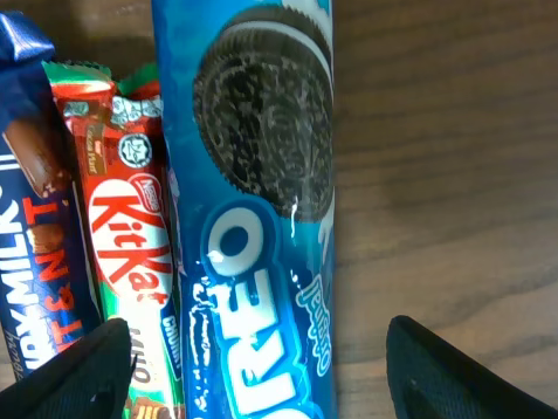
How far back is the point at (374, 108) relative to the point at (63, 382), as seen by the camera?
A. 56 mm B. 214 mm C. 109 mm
A. 56 mm
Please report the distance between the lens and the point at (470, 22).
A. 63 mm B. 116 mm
B. 116 mm
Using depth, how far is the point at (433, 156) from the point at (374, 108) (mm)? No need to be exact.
25 mm
